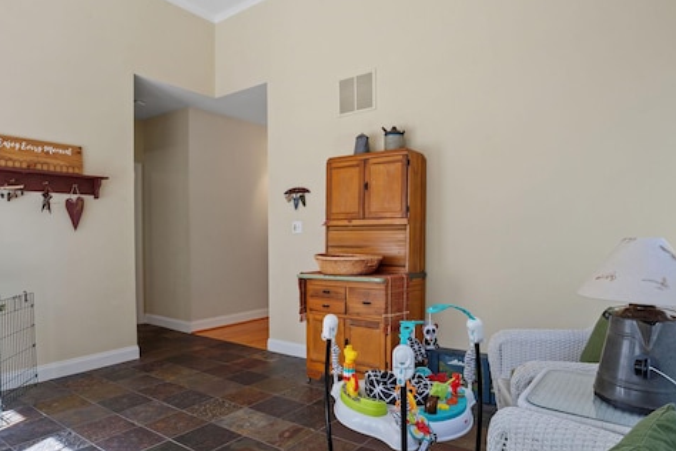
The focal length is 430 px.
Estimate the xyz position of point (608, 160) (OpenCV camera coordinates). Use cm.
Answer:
(175, -41, 294)

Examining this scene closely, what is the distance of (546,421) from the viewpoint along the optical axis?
50.1 inches

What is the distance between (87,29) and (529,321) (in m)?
4.44

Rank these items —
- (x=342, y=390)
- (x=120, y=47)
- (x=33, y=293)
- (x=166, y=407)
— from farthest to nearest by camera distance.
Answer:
(x=120, y=47) > (x=33, y=293) > (x=166, y=407) > (x=342, y=390)

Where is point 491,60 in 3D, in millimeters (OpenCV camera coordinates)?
(1136, -1218, 3381)

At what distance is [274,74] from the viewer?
4.55 m

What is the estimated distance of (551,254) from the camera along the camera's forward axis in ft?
10.2

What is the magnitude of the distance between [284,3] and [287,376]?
11.9ft

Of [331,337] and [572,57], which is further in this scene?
[572,57]

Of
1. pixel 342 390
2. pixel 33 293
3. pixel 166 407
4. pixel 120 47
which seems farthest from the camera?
pixel 120 47

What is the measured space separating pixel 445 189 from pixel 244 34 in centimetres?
286

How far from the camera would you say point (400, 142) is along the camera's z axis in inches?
143

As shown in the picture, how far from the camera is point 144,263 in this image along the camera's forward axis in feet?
19.1

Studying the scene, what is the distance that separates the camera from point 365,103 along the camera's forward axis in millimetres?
3950

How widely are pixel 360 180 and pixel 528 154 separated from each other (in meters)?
1.27

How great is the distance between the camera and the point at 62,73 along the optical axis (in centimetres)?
370

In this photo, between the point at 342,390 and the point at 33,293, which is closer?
the point at 342,390

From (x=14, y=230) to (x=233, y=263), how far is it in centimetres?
276

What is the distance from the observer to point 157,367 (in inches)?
151

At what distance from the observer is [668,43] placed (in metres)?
2.81

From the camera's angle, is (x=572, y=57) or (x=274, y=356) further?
(x=274, y=356)

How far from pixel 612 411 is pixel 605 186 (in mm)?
1916

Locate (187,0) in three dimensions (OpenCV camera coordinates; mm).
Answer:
(-1591, -2343, 4639)
